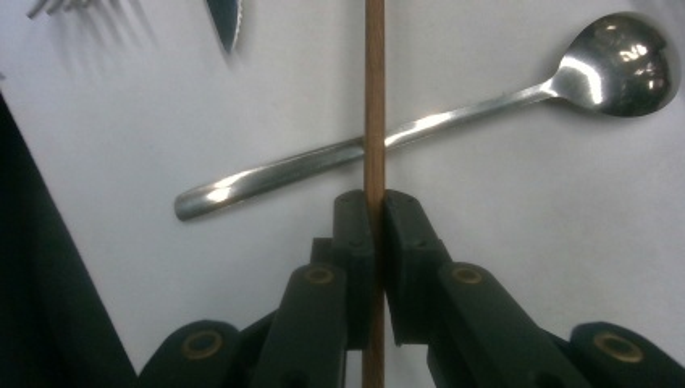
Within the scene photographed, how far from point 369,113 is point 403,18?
4.6 centimetres

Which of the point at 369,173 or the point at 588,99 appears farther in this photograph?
the point at 588,99

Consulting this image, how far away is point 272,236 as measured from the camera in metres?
0.119

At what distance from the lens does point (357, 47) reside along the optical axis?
123 millimetres

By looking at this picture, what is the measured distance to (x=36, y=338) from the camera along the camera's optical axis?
0.375 ft

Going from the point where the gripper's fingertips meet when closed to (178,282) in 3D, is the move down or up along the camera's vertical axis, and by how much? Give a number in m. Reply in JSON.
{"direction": "down", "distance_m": 0.023}

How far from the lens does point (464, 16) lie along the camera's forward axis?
12.5 cm

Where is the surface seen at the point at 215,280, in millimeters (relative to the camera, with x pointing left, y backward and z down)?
(42, -117, 29)

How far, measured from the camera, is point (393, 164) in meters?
0.122

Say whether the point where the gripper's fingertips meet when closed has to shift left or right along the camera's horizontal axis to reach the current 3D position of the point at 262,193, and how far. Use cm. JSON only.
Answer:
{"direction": "left", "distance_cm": 3.6}

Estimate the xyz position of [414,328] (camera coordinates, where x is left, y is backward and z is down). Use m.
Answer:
(-0.015, -0.074, 0.028)

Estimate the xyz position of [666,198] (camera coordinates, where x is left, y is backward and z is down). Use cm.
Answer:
(-11.5, -12.4, 0.1)

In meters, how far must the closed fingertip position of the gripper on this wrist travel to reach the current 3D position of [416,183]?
0.022

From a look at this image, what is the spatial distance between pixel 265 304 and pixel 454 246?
6.7 cm

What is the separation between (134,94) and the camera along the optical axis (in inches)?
4.70

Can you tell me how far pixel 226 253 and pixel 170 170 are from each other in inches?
1.34

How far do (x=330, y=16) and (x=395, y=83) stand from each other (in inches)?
1.29

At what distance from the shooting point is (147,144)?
0.119 metres

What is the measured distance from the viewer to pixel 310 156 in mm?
120

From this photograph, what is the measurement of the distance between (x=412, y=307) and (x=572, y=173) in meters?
0.089

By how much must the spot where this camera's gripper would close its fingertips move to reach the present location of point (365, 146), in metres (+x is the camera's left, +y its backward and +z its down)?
(0.001, 0.002, -0.021)

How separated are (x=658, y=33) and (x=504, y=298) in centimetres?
13.0

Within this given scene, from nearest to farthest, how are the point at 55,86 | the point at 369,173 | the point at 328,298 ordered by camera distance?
the point at 328,298 → the point at 369,173 → the point at 55,86

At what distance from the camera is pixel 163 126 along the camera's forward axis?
0.119 metres

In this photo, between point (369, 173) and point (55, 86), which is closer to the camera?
point (369, 173)

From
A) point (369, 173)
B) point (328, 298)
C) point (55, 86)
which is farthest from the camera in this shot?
point (55, 86)

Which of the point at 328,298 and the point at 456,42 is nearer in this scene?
the point at 328,298
